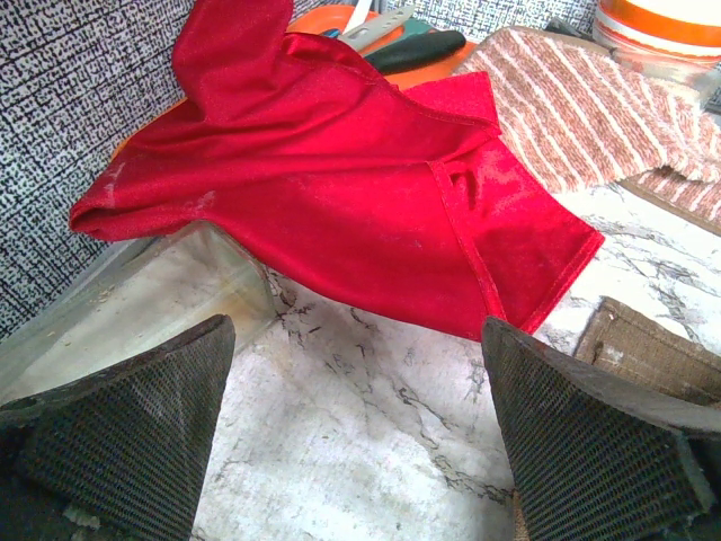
Q1. To hold on to the brown cloth at (x=587, y=123) for as long as possible while panning, which way should the camera go, left or right?
A1. Right

Q2. If I push the brown cloth at (x=587, y=123) from its right side, will it move away from the centre or toward the centre of the photo?
A2. Toward the centre

